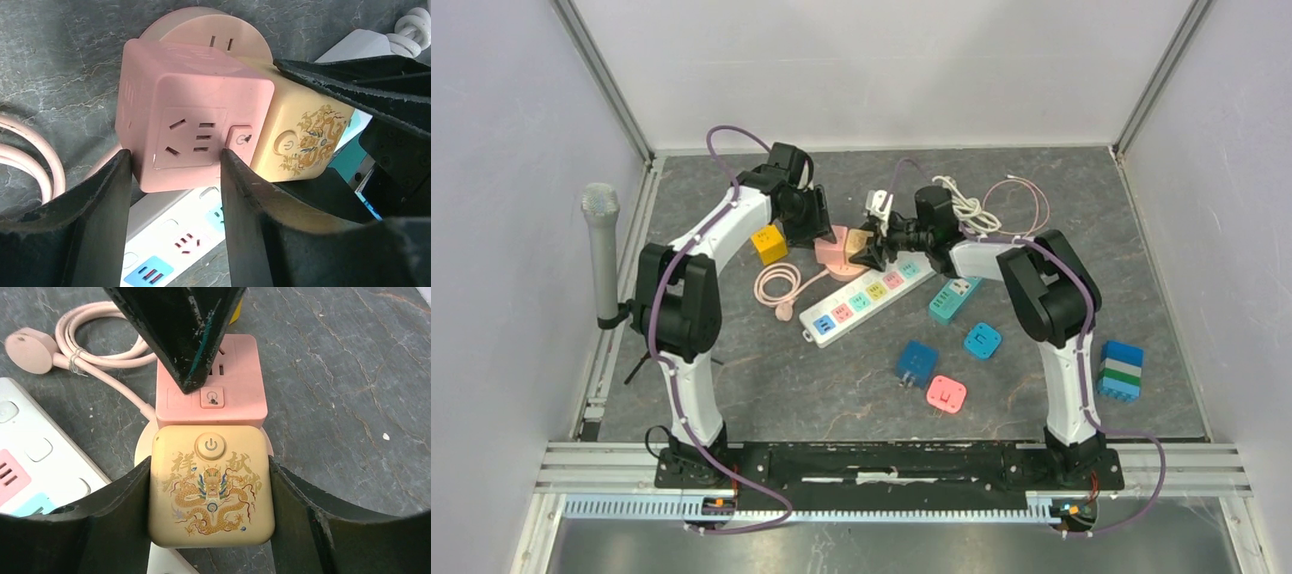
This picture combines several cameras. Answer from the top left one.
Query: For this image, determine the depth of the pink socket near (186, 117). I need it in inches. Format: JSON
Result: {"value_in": 5.1}
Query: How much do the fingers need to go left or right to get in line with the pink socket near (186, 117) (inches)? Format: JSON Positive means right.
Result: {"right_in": 0.2}
